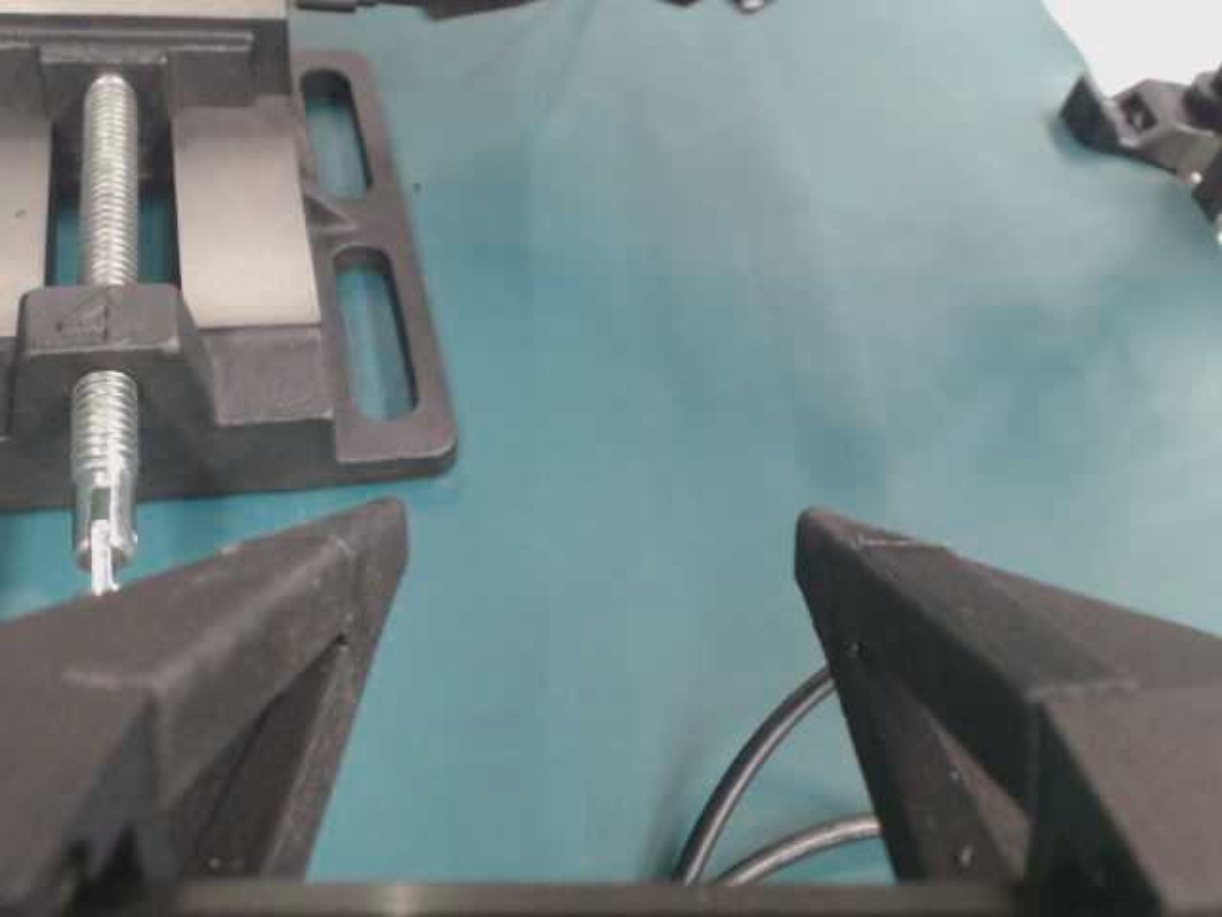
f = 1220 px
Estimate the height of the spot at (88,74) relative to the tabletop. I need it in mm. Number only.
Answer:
49
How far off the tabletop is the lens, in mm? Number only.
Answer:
259
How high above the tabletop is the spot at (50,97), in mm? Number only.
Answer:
41
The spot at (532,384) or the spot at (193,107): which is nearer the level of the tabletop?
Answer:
spot at (532,384)
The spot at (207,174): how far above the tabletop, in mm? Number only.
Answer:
31
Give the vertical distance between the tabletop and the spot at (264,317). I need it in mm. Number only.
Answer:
31
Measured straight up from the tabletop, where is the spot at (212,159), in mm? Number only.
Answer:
32
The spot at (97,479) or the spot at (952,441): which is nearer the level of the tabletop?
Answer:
spot at (952,441)
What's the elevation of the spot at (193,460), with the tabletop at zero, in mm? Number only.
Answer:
15
